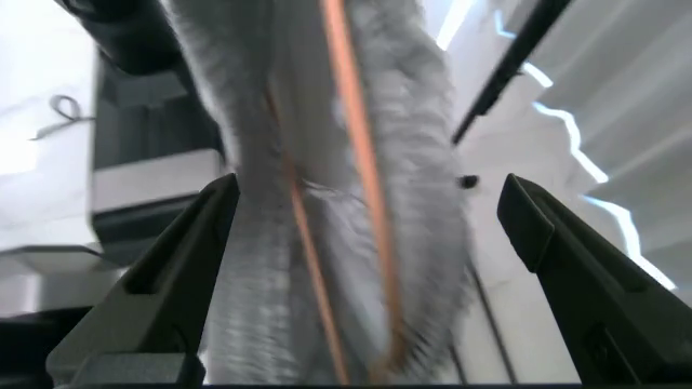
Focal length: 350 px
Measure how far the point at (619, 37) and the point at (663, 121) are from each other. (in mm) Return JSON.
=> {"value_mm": 289}
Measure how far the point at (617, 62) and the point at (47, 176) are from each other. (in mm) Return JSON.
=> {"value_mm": 1890}
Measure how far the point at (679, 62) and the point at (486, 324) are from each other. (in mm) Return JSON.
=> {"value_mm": 898}
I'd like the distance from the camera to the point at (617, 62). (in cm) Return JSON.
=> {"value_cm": 110.9}
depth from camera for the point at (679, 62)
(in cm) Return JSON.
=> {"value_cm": 93.7}
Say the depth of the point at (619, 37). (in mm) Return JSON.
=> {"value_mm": 1060}
